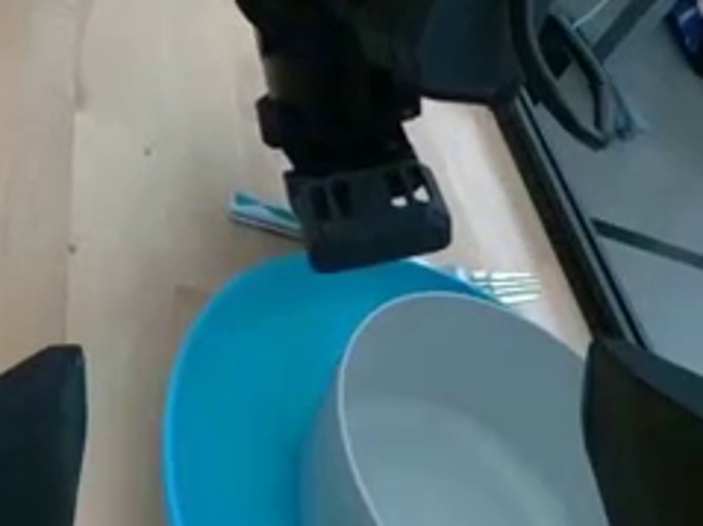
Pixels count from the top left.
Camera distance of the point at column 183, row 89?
About 49.6 cm.
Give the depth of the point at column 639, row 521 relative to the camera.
Maybe 9.7 cm.
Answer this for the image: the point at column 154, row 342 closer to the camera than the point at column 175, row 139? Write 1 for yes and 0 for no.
1
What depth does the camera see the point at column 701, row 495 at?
Somewhere near 8.7 cm.
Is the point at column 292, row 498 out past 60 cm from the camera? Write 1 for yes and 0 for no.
0
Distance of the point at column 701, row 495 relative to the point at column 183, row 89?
roughly 44.1 cm
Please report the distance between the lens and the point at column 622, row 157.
Looks like 292.5 cm.
